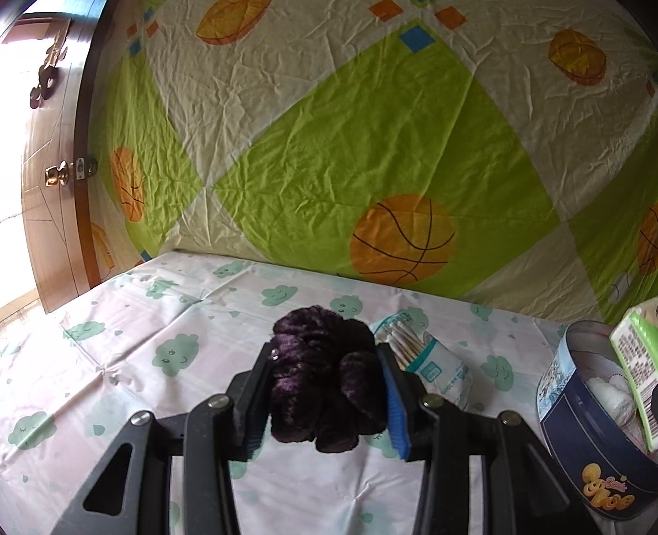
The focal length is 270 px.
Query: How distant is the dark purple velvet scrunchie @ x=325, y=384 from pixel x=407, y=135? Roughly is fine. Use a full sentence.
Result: From pixel x=407, y=135 to the dark purple velvet scrunchie @ x=325, y=384 it is 32 cm.
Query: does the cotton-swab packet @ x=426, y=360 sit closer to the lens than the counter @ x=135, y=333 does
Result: Yes
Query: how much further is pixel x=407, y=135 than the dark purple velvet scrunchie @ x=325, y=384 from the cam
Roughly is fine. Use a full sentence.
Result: Pixel x=407, y=135 sits deeper in the scene than the dark purple velvet scrunchie @ x=325, y=384, by 22 cm.
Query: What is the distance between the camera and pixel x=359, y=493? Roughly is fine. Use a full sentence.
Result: By my estimate, pixel x=359, y=493 is 13 cm from the camera.
